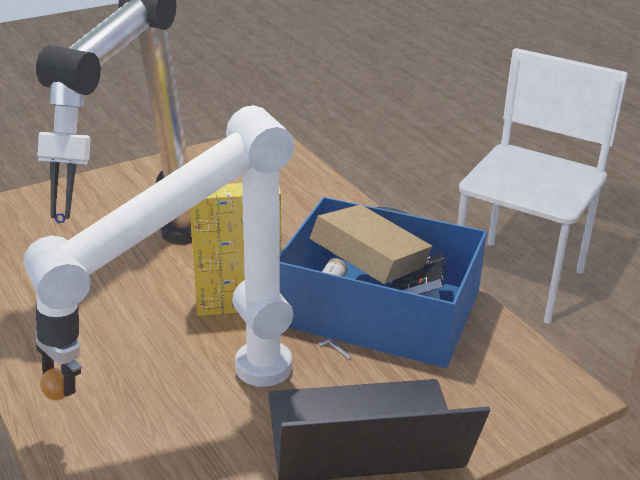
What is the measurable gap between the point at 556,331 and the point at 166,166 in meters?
1.761

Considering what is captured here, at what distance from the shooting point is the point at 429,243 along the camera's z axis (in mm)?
2183

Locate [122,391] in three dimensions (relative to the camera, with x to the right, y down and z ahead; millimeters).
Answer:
(-403, 309, 1896)

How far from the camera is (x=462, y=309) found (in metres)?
2.004

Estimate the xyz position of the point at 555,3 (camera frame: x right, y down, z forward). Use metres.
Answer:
(1.635, -1.642, 6.451)

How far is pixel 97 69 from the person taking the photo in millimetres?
1856

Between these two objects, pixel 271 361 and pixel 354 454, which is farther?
pixel 271 361

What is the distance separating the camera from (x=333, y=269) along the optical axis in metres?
2.178

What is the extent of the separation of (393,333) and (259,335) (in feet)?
1.013

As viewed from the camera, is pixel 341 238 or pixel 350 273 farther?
pixel 350 273

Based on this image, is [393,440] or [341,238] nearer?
[393,440]

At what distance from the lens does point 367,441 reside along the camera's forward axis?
1.602m

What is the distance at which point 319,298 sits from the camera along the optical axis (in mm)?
2002

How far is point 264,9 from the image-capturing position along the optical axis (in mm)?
6248

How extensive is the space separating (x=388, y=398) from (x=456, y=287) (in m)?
0.439

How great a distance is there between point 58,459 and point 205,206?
1.914ft

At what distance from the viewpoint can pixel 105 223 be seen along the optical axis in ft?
5.222
